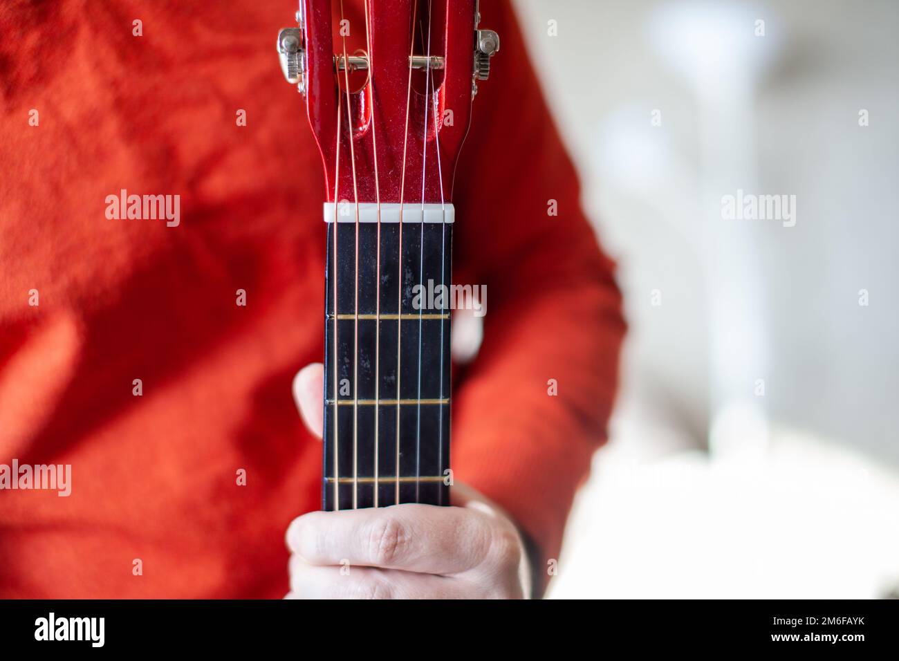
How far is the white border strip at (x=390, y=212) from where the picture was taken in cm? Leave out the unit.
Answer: 29.7
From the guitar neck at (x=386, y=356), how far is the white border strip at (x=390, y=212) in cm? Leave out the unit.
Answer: 5.3
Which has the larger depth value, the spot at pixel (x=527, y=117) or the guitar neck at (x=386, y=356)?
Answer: spot at pixel (x=527, y=117)
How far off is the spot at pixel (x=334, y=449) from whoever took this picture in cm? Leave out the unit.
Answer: 30.6
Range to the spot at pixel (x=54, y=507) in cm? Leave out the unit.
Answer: 34.3
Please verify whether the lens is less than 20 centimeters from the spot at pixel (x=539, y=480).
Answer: no
